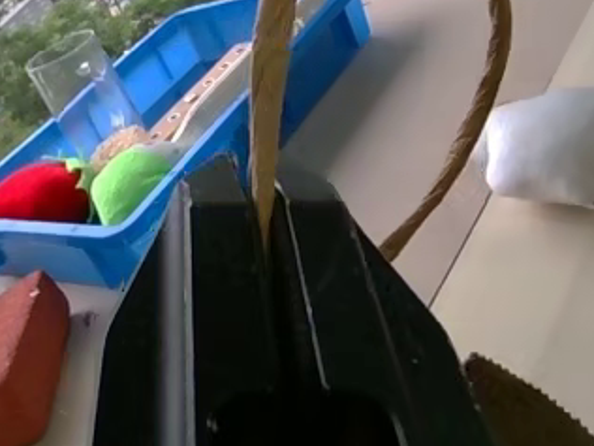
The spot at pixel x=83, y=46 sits twenty-one inches from the camera.
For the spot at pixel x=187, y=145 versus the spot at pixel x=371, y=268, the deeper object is the spot at pixel x=187, y=145.
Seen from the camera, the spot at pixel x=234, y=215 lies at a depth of three inches.
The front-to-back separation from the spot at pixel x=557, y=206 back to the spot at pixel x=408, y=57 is eight inches.
